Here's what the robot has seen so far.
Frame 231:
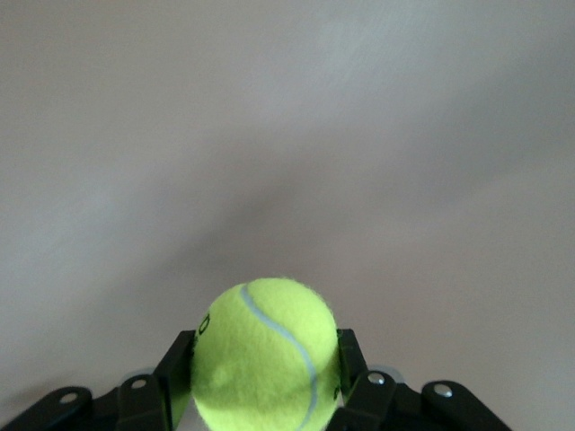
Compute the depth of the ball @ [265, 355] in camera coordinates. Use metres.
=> Roughly 0.123 metres.
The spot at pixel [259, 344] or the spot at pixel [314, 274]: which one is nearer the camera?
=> The spot at pixel [259, 344] is nearer the lens.
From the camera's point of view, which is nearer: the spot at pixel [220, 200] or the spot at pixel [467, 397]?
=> The spot at pixel [467, 397], I think.
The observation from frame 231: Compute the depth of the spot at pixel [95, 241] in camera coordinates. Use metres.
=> 0.327 metres.
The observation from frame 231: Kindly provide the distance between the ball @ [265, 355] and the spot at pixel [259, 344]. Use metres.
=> Close to 0.004 metres.
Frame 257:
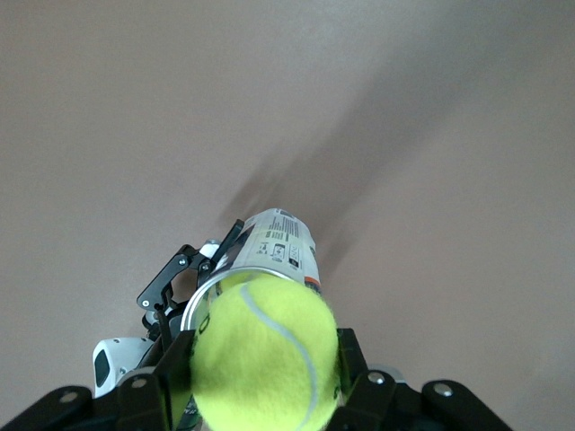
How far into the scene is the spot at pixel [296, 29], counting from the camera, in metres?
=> Depth: 0.359 metres.
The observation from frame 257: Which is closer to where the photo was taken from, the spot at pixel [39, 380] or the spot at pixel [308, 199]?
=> The spot at pixel [308, 199] is closer.
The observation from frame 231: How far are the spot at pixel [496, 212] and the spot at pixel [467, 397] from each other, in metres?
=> Roughly 0.252 metres in a straight line.
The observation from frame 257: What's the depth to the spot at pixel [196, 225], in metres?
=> I'd estimate 0.412 metres.
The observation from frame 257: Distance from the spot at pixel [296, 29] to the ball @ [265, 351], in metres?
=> My estimate is 0.337 metres.
